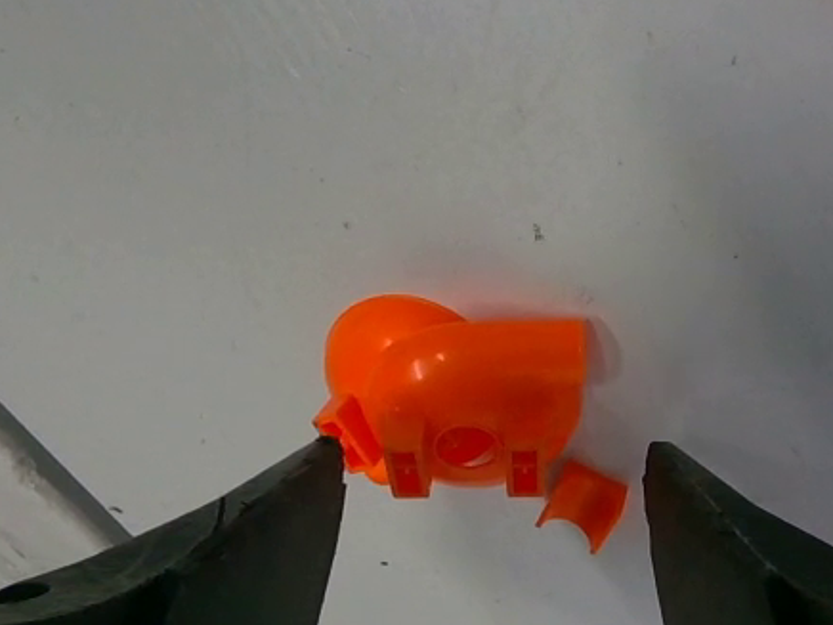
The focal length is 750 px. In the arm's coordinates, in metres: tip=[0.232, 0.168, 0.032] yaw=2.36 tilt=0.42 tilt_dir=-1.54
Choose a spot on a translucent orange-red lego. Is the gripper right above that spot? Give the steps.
Translucent orange-red lego: pixel (455, 396)
Going straight down, the gripper lands at: (496, 447)
Gap right in the image ≈ -0.009 m
Gap up in the image ≈ 0.009 m
Image right, in the arm's axes = (cos(yaw), sin(yaw)) = (cos(2.36), sin(2.36)) = (-0.710, 0.704)
Image up, in the arm's axes = (-sin(yaw), cos(yaw)) = (-0.704, -0.710)
Move = gap right × image right + gap up × image up = -0.009 × (-0.710, 0.704) + 0.009 × (-0.704, -0.710) = (0.000, -0.013) m
New position = tip + move = (0.232, 0.168) + (0.000, -0.013) = (0.232, 0.155) m
Length of the move = √(0.000² + (-0.013)²) = 0.013 m
Lined up (within 0.02 m)? 0.013 < 0.02, so yes
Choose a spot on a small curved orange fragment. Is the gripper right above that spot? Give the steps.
Small curved orange fragment: pixel (581, 501)
Going straight down, the gripper lands at: (496, 447)
Gap right in the image ≈ 0.015 m
Gap up in the image ≈ -0.025 m
Image right, in the arm's axes = (cos(yaw), sin(yaw)) = (cos(2.36), sin(2.36)) = (-0.710, 0.704)
Image up, in the arm's axes = (-sin(yaw), cos(yaw)) = (-0.704, -0.710)
Move = gap right × image right + gap up × image up = 0.015 × (-0.710, 0.704) + (-0.025) × (-0.704, -0.710) = (0.007, 0.028) m
New position = tip + move = (0.232, 0.168) + (0.007, 0.028) = (0.239, 0.196) m
Length of the move = √(0.007² + 0.028²) = 0.029 m
Lined up (within 0.02 m)? 0.029 ≥ 0.02, so no
